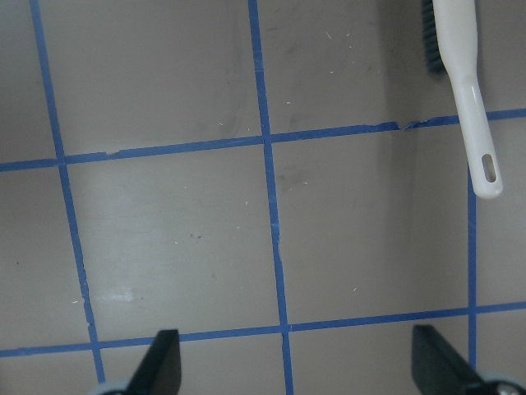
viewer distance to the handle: 14.6 inches
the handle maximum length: 4.8 inches
